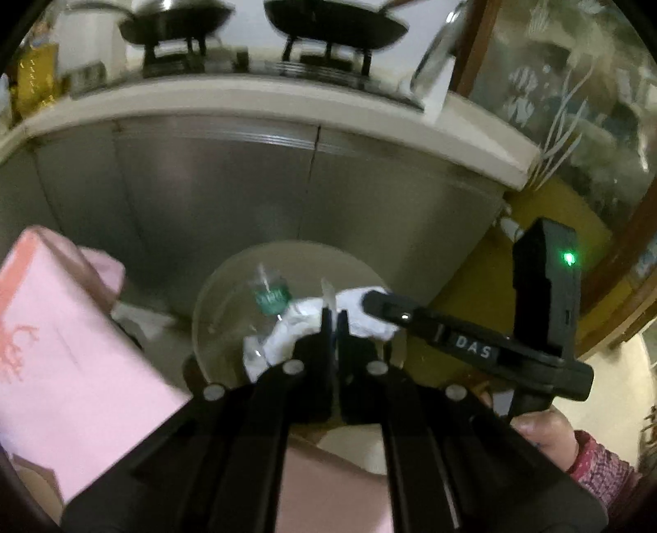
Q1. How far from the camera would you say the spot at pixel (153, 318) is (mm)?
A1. Roughly 679 millimetres.

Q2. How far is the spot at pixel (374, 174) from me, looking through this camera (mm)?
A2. Roughly 371 millimetres.

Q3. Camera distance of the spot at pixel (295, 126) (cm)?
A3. Roughly 31.7 centimetres.

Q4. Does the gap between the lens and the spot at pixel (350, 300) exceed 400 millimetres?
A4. No.

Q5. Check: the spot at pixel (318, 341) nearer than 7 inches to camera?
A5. Yes.

